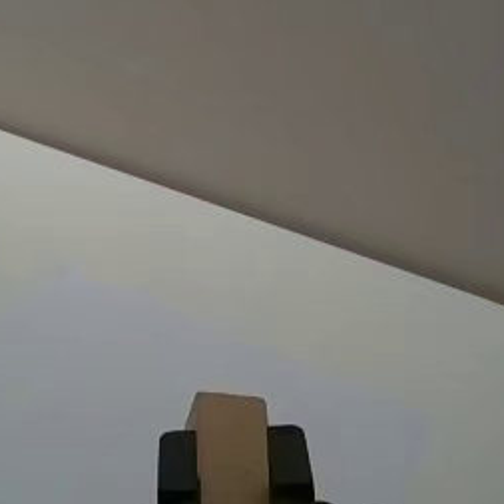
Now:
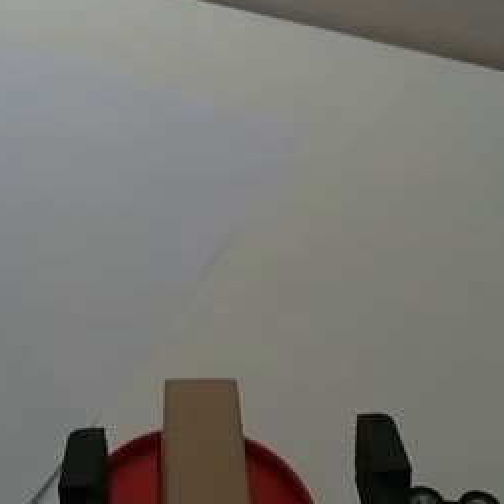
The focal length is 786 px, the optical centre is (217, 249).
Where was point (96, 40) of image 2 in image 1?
[222, 291]
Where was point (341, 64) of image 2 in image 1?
[471, 338]
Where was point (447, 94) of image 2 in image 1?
out of view
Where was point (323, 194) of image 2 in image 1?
out of view
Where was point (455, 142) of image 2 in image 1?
out of view
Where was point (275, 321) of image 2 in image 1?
out of view
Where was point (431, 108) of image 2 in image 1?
out of view
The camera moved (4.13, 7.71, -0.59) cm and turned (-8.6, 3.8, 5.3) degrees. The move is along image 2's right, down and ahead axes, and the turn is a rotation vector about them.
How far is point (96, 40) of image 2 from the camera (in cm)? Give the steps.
In image 1: (222, 291)
Lens distortion: small
Corrected for the turn = (222, 291) rotated by (8.6, -3.8, -5.3) degrees = (168, 175)
Shift in y = 175 - 40 = 135 px
Pixels from centre = 175 - 249 = -74 px
Depth = (focal length · move down - pixels from centre · move ahead) / shift = (786 · 7.71 - (-74) · (-0.59)) / 135 = (6060.06 - 43.66) / 135 = 6016.4 / 135 = 44.6 cm
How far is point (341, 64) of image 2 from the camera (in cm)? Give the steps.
In image 1: (471, 338)
Lens distortion: small
Corrected for the turn = (471, 338) rotated by (8.6, -3.8, -5.3) degrees = (415, 198)
Shift in y = 198 - 64 = 134 px
Pixels from centre = 198 - 249 = -51 px
Depth = (focal length · move down - pixels from centre · move ahead) / shift = (786 · 7.71 - (-51) · (-0.59)) / 134 = (6060.06 - 30.09) / 134 = 6029.97 / 134 = 45.0 cm
